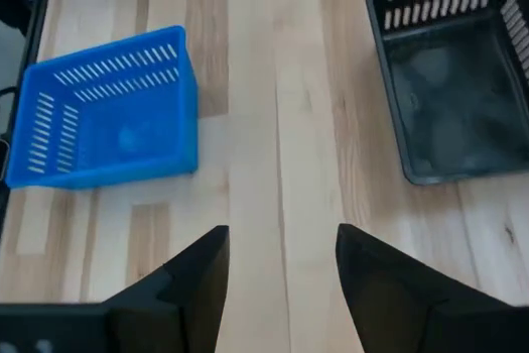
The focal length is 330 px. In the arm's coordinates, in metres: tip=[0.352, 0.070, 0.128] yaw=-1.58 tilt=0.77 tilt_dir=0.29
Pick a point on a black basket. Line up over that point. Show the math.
Black basket: at (476, 53)
Spot straight below the gripper: (317, 275)
Error right in the image ≈ 0.130 m
Error up in the image ≈ 0.157 m
Image right, in the arm's axes = (cos(yaw), sin(yaw)) = (cos(-1.58), sin(-1.58)) = (-0.009, -1.000)
Image up, in the arm's axes = (-sin(yaw), cos(yaw)) = (1.000, -0.009)
Move = error right × image right + error up × image up = 0.130 × (-0.009, -1.000) + 0.157 × (1.000, -0.009) = (0.156, -0.131) m
New position = tip + move = (0.352, 0.070) + (0.156, -0.131) = (0.508, -0.061) m
Length of the move = √(0.156² + (-0.131)²) = 0.204 m
Already lined up (within 0.02 m)? 0.204 ≥ 0.02, so no
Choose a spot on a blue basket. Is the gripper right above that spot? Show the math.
Blue basket: at (106, 131)
Spot straight below the gripper: (317, 275)
Error right in the image ≈ -0.193 m
Error up in the image ≈ 0.138 m
Image right, in the arm's axes = (cos(yaw), sin(yaw)) = (cos(-1.58), sin(-1.58)) = (-0.009, -1.000)
Image up, in the arm's axes = (-sin(yaw), cos(yaw)) = (1.000, -0.009)
Move = error right × image right + error up × image up = -0.193 × (-0.009, -1.000) + 0.138 × (1.000, -0.009) = (0.140, 0.192) m
New position = tip + move = (0.352, 0.070) + (0.140, 0.192) = (0.492, 0.262) m
Length of the move = √(0.140² + 0.192²) = 0.238 m
Lined up (within 0.02 m)? 0.238 ≥ 0.02, so no
